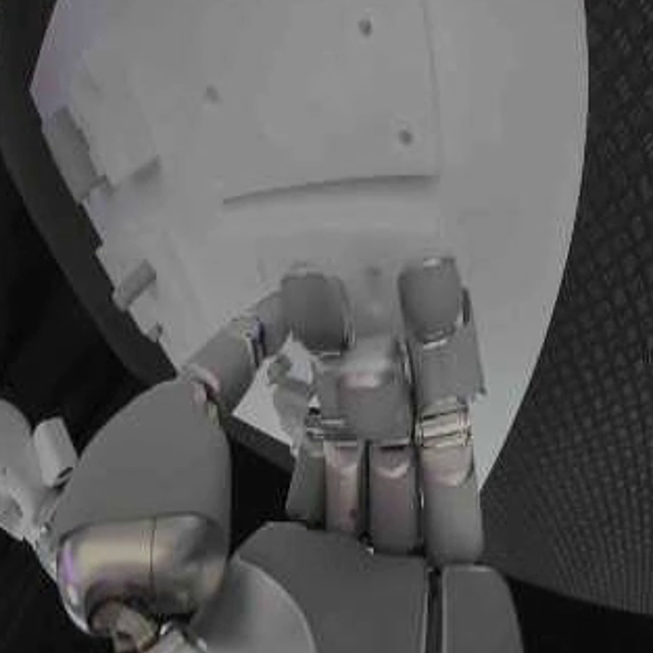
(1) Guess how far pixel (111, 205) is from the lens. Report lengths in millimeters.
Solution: Roughly 195 millimeters from the viewpoint.
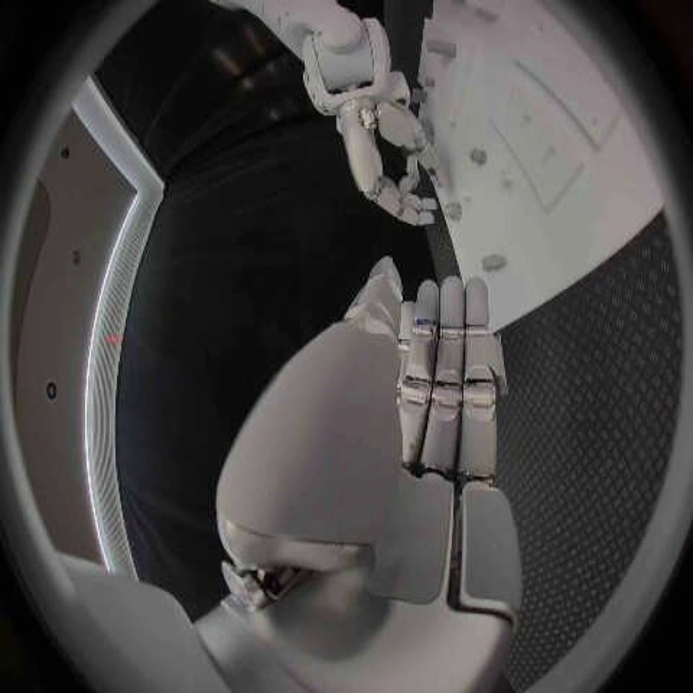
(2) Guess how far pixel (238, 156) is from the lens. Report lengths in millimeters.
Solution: Roughly 935 millimeters from the viewpoint.
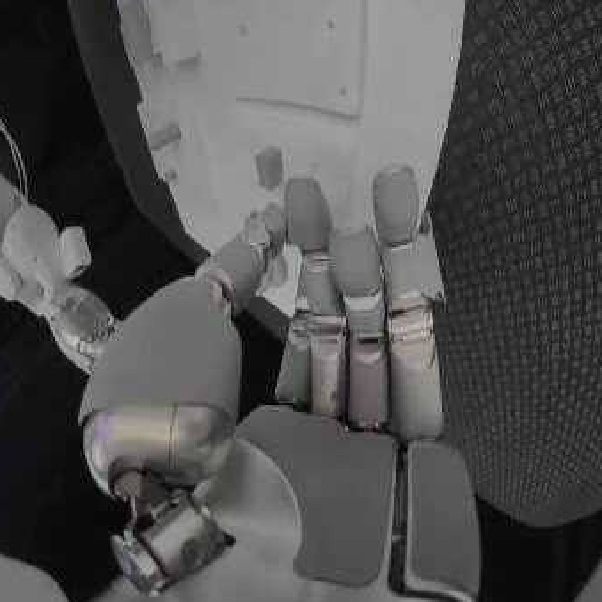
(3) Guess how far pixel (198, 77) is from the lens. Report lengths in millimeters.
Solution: Roughly 170 millimeters from the viewpoint.
